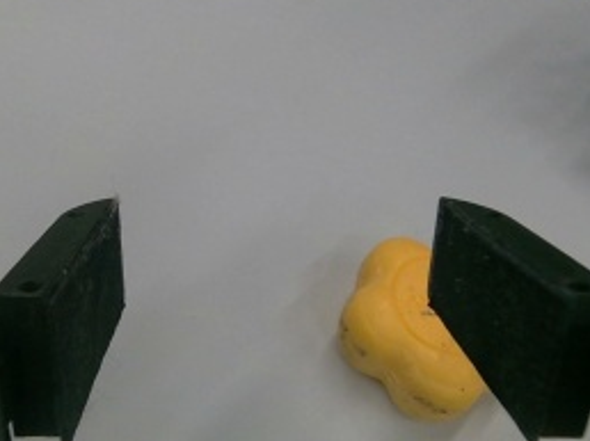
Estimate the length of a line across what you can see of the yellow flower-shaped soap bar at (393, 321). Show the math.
Actual span ≈ 5.9 cm
Opposite edges: (367, 256), (434, 419)
Apparent span = √((434 - 367)² + (419 - 256)²) = 176 px
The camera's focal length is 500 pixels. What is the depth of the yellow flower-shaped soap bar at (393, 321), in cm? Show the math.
Distance from the camera = focal length · actual span / apparent span = 500 · 5.9 / 176 = 16.8 cm
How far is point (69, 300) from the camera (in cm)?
7.4
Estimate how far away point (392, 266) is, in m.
0.18
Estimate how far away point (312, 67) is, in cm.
30.2
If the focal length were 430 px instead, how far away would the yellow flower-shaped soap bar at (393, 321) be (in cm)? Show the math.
Distance from the camera = focal length · actual span / apparent span = 430 · 5.9 / 176 = 14.4 cm
